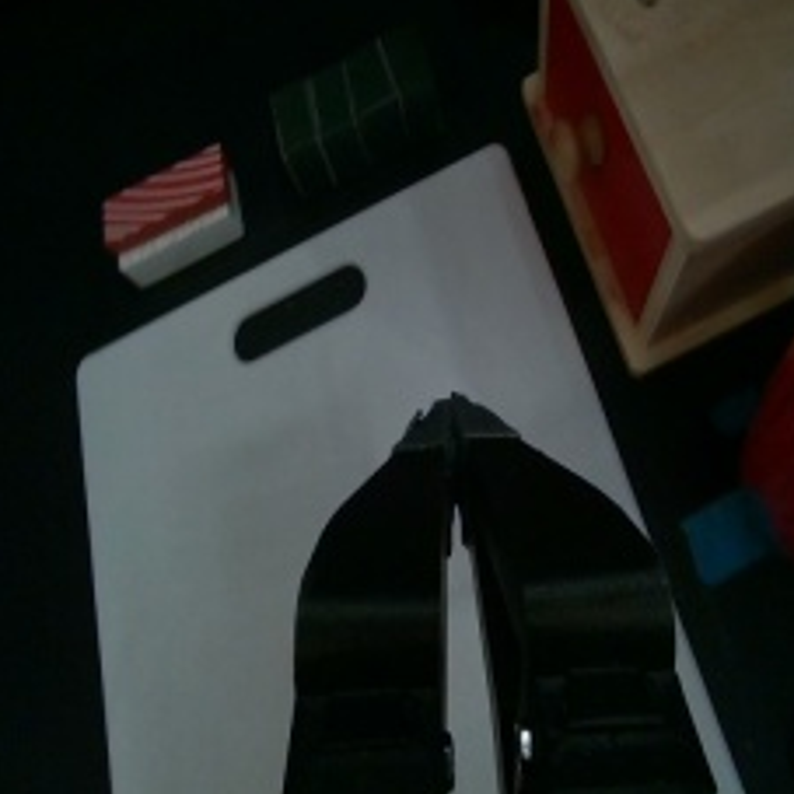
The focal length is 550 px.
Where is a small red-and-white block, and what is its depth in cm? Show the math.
Position in the image: (187, 211)
Opposite edges: (109, 251), (237, 187)
Span in the image = √((237 - 109)² + (251 - 187)²) = 143 px
Actual span ≈ 7.7 cm
Depth = focal length × actual span / span in the image = 550 × 7.7 / 143 = 29.6 cm
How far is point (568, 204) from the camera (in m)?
0.28
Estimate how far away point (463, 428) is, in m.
0.12
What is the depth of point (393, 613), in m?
0.07
